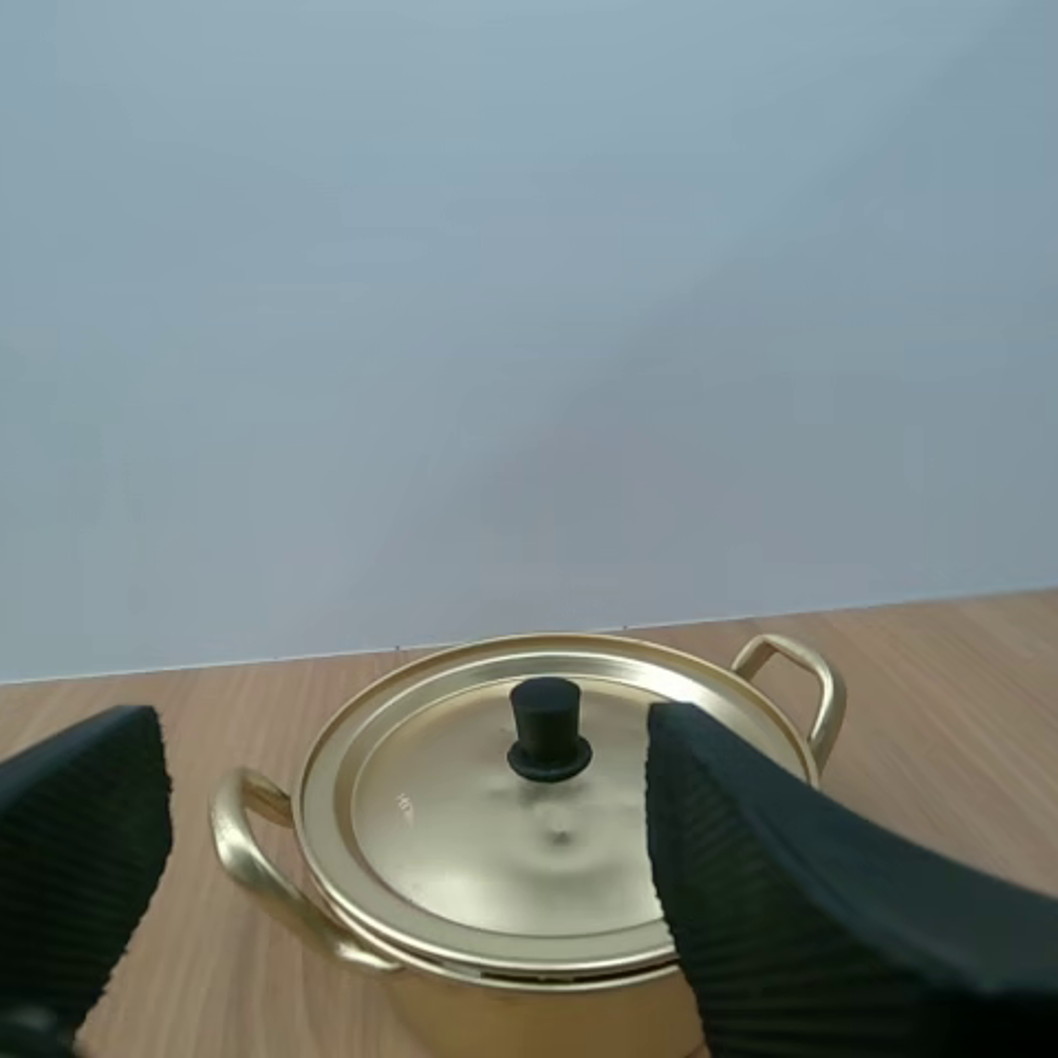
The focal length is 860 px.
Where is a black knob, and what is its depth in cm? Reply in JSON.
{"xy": [552, 750], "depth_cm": 26.9}
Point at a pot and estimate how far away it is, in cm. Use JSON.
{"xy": [468, 821], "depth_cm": 25.8}
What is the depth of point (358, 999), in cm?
28.6
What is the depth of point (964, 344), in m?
0.473
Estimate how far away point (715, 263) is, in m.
0.445
